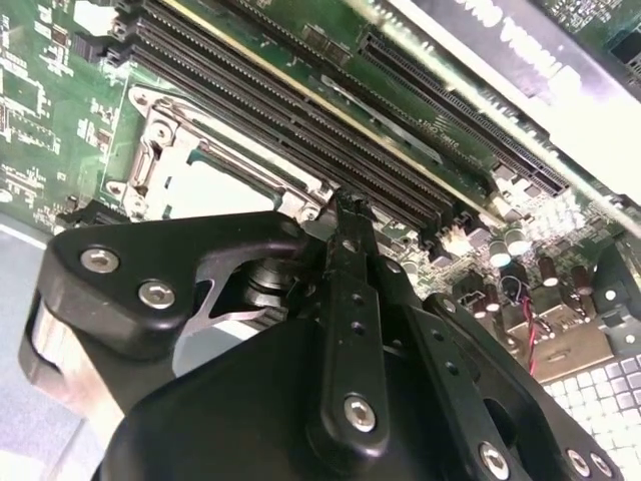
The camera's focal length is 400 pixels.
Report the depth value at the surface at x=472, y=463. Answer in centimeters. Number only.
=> 6.1
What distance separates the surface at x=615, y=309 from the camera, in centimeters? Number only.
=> 16.2
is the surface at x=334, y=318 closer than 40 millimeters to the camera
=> No
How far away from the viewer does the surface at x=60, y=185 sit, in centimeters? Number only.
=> 19.5
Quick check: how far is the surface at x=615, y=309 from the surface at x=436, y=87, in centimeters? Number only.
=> 12.2
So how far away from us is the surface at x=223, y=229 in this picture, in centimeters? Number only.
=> 9.5
